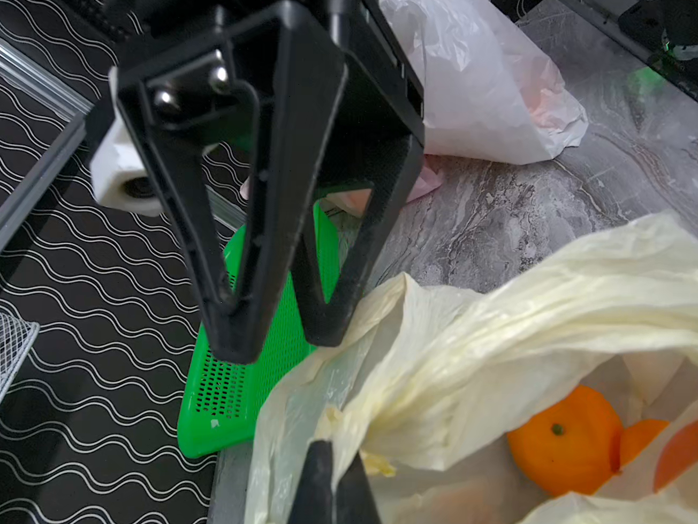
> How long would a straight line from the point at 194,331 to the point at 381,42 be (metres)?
0.688 m
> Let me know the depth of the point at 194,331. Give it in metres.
0.691 m
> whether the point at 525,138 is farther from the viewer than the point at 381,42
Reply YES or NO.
YES
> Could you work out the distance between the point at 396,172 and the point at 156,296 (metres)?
0.658 m
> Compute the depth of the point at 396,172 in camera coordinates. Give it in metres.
0.131 m
